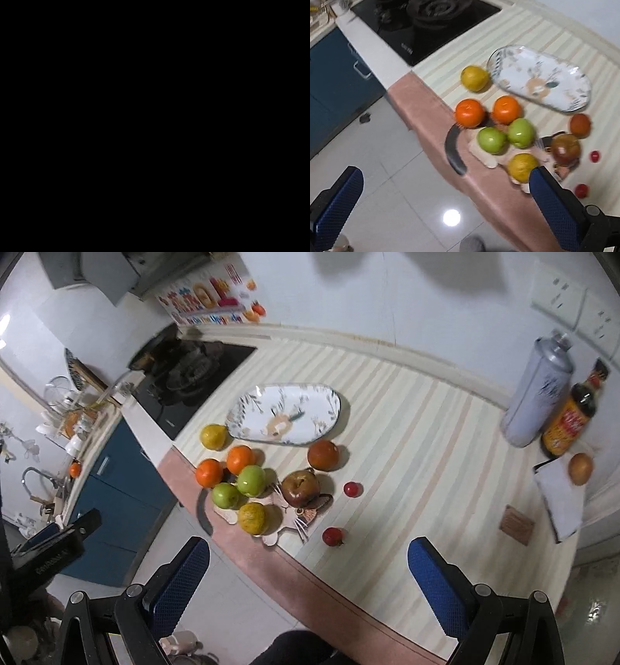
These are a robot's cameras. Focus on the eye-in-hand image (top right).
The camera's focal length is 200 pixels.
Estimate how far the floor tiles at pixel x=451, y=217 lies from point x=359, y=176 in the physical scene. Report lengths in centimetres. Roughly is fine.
110
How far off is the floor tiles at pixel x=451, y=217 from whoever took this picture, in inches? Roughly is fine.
43
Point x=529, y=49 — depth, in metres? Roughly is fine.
0.50
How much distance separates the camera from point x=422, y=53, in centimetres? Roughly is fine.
57
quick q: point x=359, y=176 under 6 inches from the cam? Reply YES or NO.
YES
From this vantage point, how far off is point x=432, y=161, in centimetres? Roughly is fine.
61
